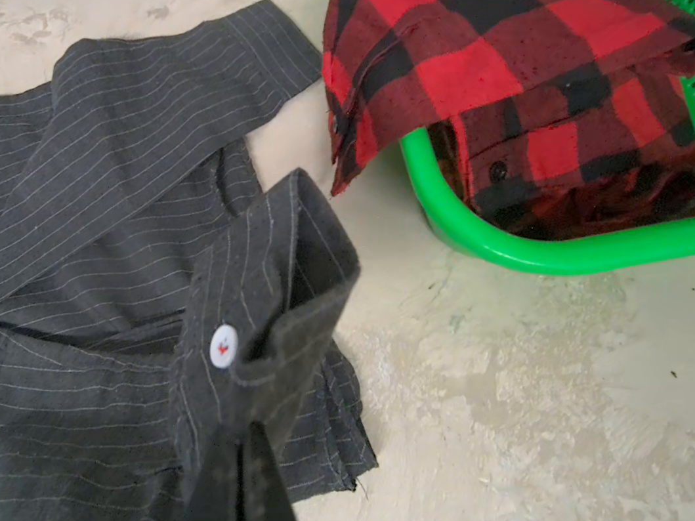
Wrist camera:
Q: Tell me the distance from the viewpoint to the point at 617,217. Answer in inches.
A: 11.7 in
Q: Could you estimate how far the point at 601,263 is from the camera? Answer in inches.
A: 9.5 in
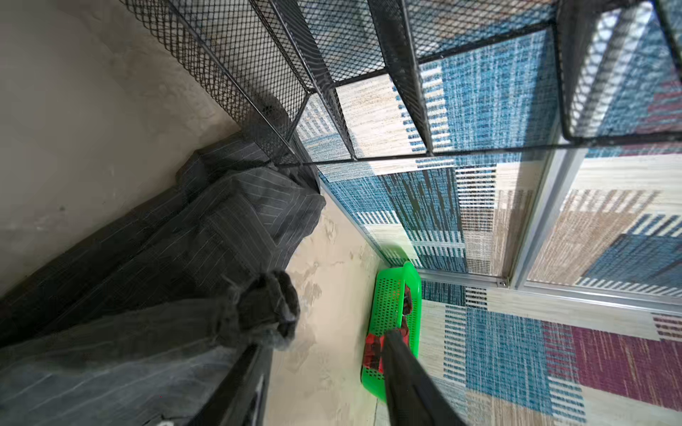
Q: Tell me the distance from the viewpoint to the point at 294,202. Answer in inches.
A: 15.0 in
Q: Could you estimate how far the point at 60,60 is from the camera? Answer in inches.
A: 7.5 in
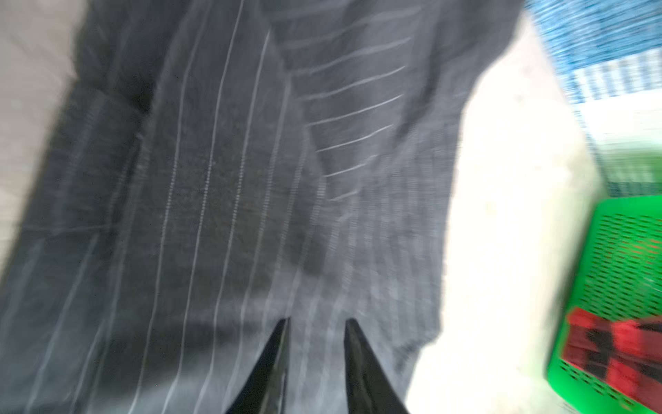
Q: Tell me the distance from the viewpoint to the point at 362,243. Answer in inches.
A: 5.9 in
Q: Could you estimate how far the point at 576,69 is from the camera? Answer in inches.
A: 11.7 in
